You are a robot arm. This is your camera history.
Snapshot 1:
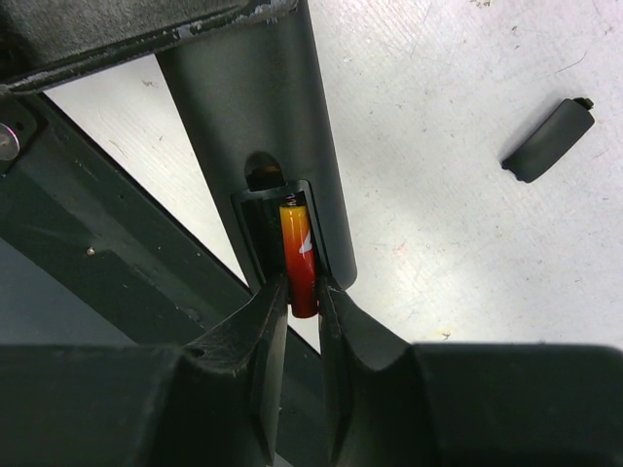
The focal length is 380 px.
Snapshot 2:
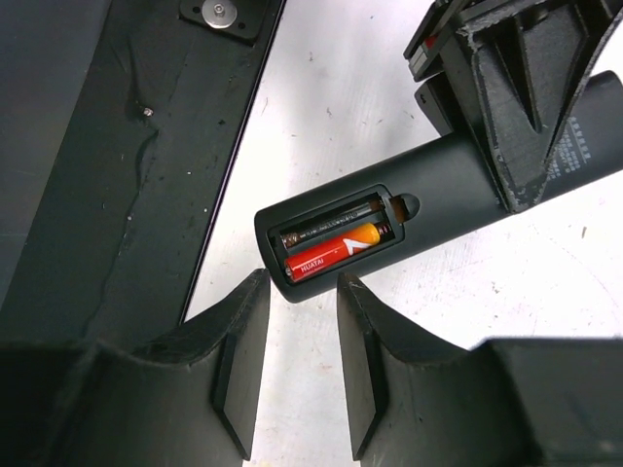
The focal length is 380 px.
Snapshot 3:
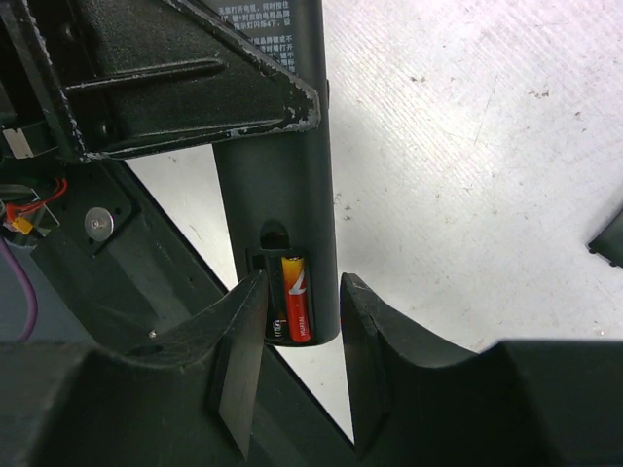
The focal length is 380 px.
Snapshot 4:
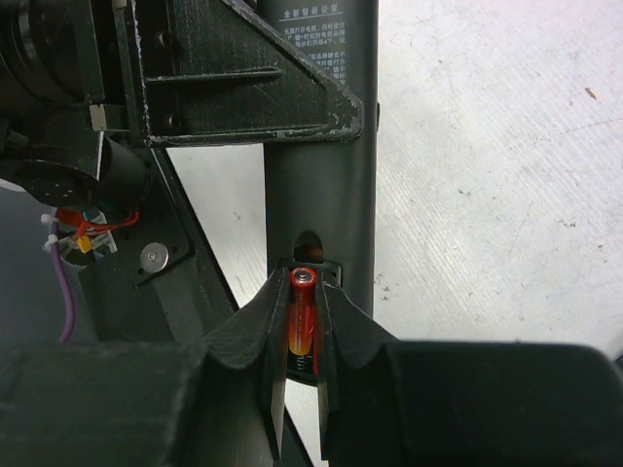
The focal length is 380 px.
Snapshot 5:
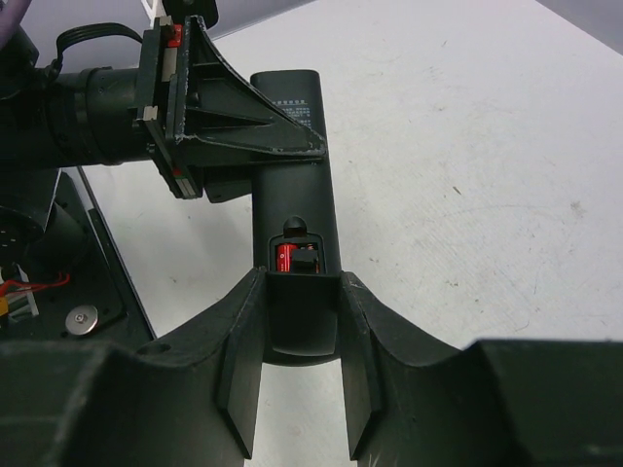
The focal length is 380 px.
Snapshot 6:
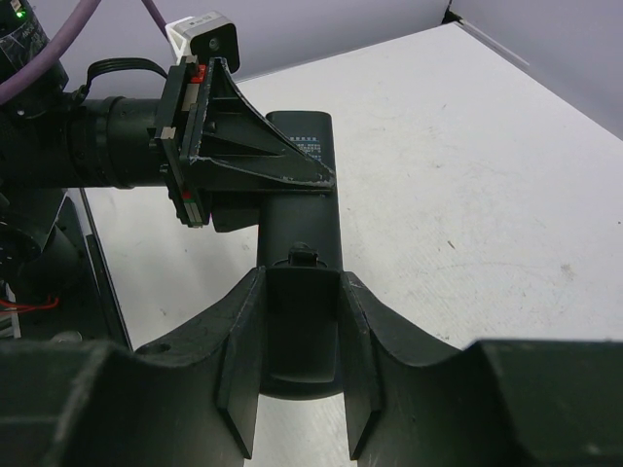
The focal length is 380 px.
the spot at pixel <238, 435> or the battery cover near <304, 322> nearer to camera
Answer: the spot at pixel <238, 435>
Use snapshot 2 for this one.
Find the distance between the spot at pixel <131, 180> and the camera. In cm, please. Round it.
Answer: approximately 31 centimetres
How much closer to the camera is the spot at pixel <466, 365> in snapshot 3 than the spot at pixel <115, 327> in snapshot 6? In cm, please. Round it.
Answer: 32 centimetres
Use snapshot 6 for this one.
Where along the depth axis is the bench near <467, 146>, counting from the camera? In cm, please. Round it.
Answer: approximately 54 centimetres
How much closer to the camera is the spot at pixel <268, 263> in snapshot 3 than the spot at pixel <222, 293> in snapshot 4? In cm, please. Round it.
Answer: 19 centimetres
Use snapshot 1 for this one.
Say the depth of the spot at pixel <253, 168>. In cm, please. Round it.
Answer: approximately 12 centimetres
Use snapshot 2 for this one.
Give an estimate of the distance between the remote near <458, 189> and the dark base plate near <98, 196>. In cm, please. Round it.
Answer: approximately 27 centimetres
